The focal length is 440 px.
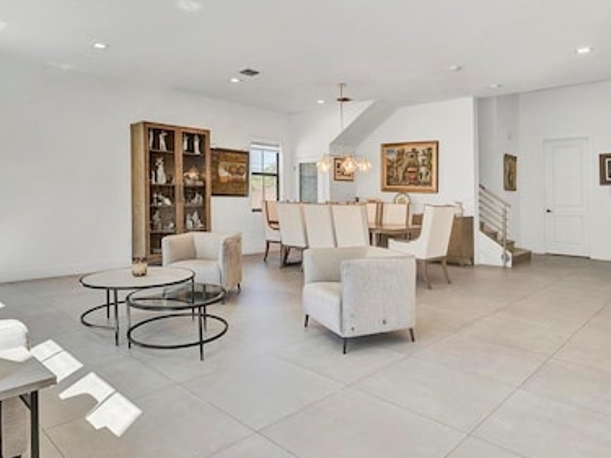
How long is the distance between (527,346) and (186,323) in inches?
114

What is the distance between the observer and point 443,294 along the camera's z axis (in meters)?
5.47

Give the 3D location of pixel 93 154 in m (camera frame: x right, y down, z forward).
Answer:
(-3.16, -1.13, 6.40)

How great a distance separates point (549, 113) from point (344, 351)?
746cm

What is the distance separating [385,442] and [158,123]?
6079mm

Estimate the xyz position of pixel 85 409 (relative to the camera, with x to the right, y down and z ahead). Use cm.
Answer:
(-124, 101, 253)

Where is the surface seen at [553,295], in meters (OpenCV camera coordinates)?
(2.92, 0.77, 5.39)

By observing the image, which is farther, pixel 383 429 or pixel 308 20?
pixel 308 20

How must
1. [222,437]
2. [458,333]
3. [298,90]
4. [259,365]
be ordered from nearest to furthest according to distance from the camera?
[222,437]
[259,365]
[458,333]
[298,90]

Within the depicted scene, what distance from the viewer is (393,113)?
8.85 metres

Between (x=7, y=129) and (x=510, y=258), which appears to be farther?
(x=510, y=258)

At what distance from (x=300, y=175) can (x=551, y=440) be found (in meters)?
7.58

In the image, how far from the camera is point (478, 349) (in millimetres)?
3540

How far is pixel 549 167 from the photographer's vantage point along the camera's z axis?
8.63 m

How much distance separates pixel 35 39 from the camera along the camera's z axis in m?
4.75

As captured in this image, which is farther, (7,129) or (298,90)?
(298,90)

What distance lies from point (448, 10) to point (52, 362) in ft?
14.6

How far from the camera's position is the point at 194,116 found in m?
7.60

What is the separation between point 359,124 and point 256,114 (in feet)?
6.75

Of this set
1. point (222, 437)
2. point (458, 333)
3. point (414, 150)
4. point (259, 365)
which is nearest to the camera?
point (222, 437)

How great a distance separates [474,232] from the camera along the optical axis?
7764 millimetres

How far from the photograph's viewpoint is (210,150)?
7.82 m

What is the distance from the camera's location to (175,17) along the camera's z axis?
414 centimetres
